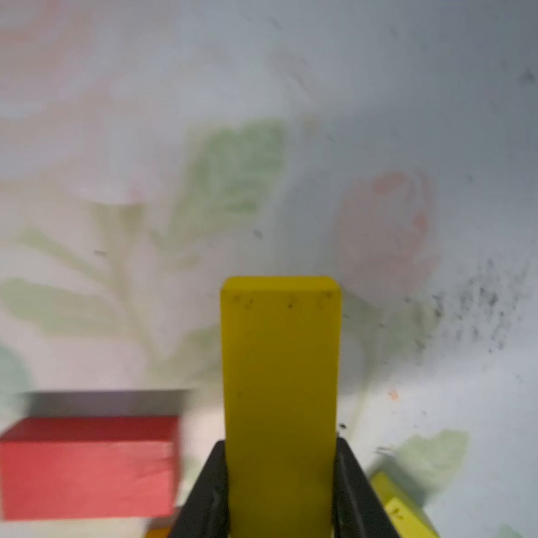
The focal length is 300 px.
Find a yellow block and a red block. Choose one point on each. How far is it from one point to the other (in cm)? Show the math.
Yellow block: at (281, 314), depth ≈ 7.3 cm
Red block: at (75, 467), depth ≈ 10.7 cm
Difference in the image plane ≈ 9.0 cm
Depth difference = 10.7 - 7.3 = 3.4 cm
Total distance = √(difference in the image plane² + depth difference²) = √(9.0² + 3.4²) = 9.6 cm
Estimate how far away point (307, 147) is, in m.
0.111
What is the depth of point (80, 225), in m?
0.111
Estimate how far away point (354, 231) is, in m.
0.116
